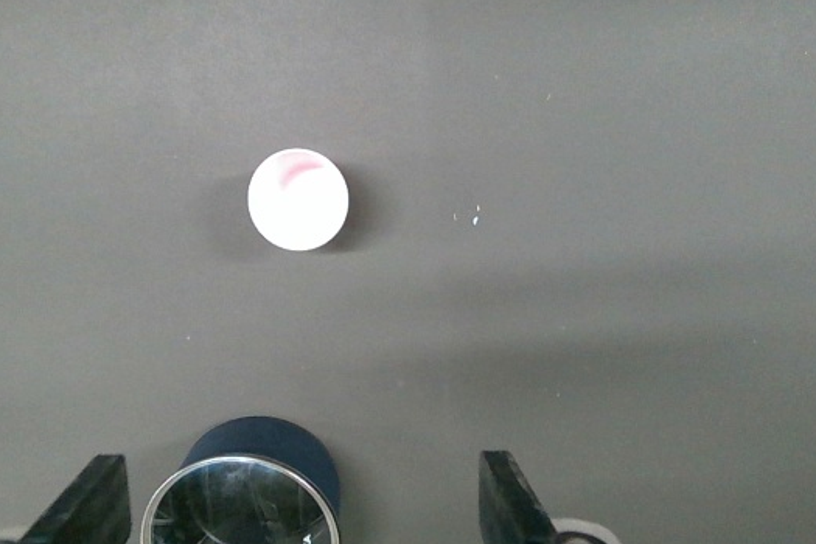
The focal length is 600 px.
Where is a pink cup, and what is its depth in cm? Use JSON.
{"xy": [296, 201], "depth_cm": 51.3}
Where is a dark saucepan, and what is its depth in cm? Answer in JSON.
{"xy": [247, 538], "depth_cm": 53.2}
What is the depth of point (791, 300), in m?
0.531
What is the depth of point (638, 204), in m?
0.521
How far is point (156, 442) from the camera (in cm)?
58.9
